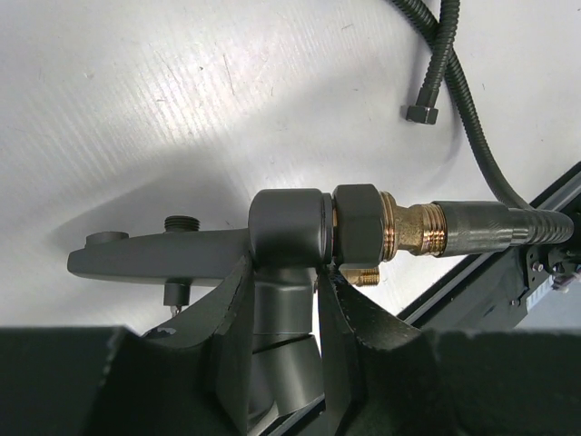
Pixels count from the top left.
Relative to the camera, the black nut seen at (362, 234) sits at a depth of 5 in.
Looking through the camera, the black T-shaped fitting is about 5 in away.
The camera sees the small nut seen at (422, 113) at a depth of 11 in.
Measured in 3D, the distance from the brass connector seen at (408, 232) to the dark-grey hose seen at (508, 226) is 2 in.
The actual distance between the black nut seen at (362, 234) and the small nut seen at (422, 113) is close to 8 in.
